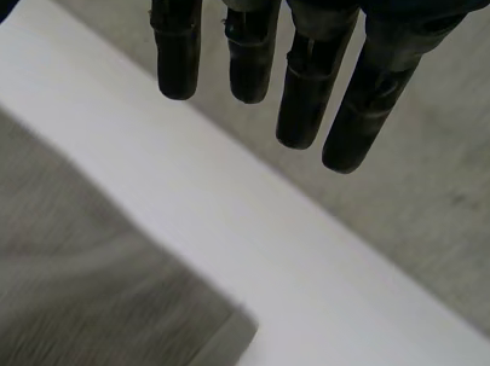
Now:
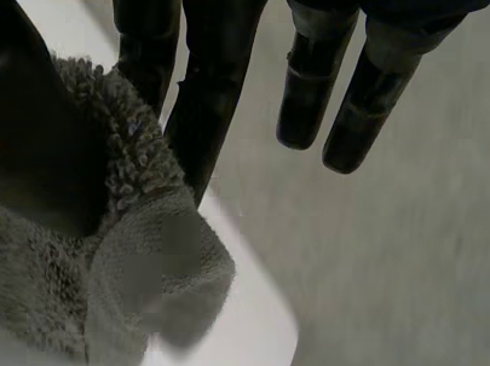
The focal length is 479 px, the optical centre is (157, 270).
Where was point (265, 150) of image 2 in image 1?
[459, 217]
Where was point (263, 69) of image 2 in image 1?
[435, 141]
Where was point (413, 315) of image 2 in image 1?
out of view
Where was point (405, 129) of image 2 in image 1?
out of view
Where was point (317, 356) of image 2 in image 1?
out of view
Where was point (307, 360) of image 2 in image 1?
out of view
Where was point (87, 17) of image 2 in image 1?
[236, 143]
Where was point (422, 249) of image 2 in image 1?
out of view
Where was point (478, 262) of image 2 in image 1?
out of view
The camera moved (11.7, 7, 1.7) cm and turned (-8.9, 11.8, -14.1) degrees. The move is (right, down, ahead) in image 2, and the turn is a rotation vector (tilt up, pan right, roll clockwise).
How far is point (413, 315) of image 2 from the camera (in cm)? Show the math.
Match in image 1: out of view, so can't triangulate
Depth ≈ 57.1 cm
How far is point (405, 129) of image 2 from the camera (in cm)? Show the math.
Match in image 1: out of view, so can't triangulate
Depth ≈ 51.4 cm
